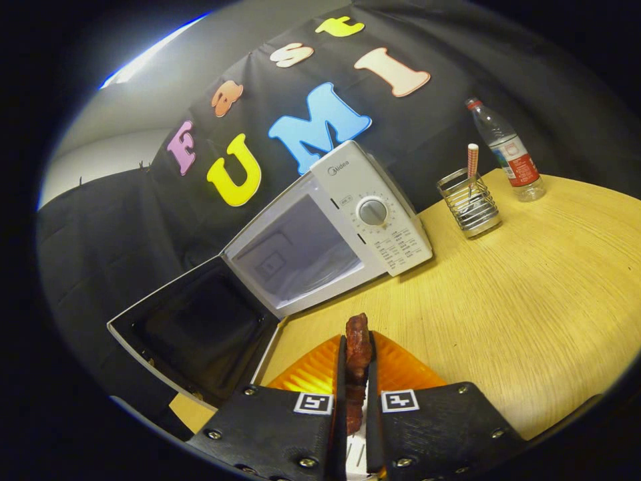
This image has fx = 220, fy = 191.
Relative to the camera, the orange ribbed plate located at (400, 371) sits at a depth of 8 centimeters.
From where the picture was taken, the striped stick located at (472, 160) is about 22 centimeters away.
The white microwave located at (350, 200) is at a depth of 31 centimeters.
